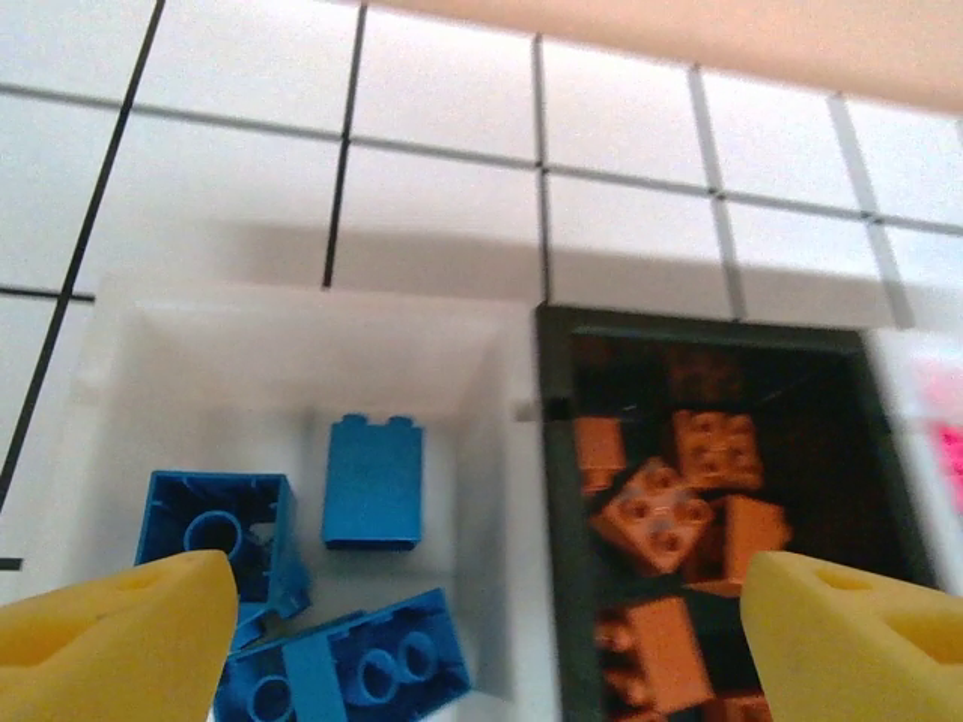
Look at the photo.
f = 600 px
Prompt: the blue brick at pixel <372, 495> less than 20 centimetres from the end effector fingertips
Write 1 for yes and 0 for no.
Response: 1

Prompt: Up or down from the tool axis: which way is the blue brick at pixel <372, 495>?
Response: down

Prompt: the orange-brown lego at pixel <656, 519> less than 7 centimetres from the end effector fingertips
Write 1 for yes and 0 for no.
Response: 0

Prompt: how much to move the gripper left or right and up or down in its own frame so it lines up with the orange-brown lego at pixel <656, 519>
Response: right 6.4 centimetres, then down 7.8 centimetres

